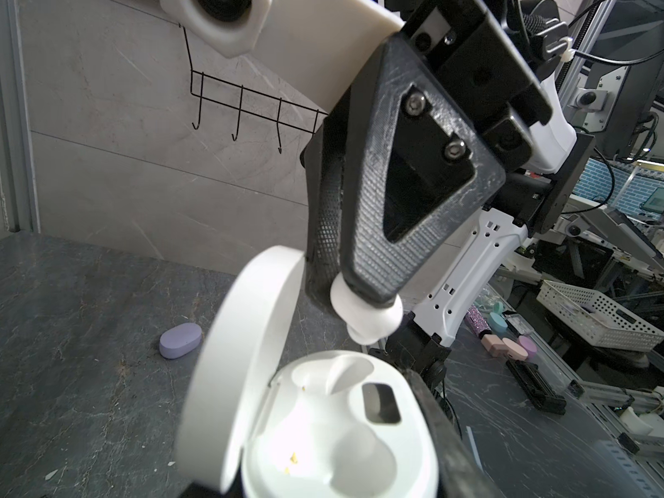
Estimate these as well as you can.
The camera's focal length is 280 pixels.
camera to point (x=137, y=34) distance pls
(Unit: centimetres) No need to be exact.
Approximately 50 centimetres
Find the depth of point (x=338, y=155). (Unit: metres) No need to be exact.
Approximately 0.11 metres
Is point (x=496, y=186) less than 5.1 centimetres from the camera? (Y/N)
N
